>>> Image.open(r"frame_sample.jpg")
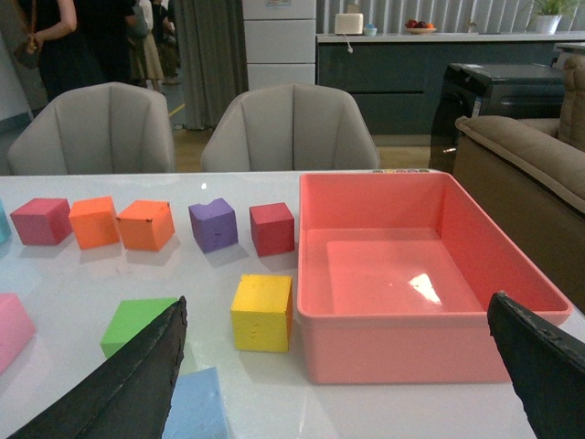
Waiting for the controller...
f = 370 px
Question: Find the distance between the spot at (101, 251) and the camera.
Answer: 23.4 inches.

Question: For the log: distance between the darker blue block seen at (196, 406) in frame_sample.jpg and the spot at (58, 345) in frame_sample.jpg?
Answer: 9.6 inches.

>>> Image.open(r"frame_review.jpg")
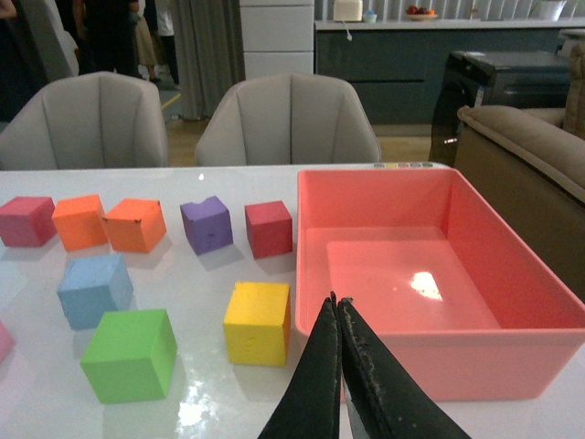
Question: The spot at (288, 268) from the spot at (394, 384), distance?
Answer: 18.1 inches.

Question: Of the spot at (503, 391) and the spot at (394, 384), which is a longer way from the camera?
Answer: The spot at (503, 391).

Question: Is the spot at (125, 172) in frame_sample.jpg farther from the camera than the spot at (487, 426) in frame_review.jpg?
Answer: Yes.

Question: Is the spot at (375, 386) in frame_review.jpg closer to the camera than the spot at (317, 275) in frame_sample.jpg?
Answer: Yes.

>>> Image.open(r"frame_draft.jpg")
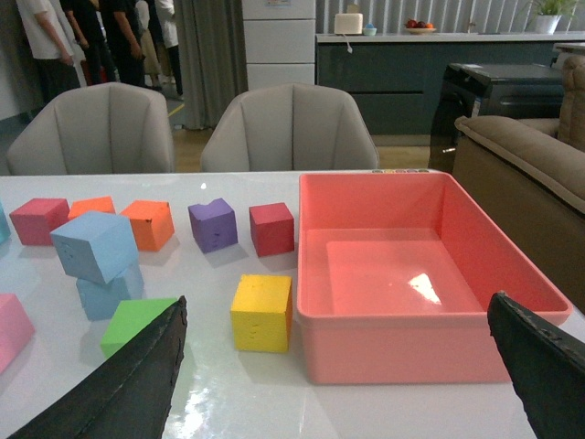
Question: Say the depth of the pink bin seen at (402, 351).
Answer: 13.5 inches.

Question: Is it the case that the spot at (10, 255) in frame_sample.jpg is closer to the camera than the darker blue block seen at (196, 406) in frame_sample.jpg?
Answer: No.

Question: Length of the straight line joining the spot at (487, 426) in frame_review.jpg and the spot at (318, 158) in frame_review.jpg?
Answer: 32.8 inches.

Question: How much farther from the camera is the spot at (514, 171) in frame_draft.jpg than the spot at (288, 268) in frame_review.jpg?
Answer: 32.5 inches.

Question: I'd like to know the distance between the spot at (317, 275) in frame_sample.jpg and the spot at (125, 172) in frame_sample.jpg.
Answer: 29.4 inches.

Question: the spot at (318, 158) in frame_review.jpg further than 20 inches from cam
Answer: Yes.

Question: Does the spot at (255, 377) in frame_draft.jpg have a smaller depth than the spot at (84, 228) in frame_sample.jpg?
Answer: Yes.

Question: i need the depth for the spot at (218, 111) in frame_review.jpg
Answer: 38.3 inches.

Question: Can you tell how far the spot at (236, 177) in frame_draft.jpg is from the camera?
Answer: 33.7 inches.

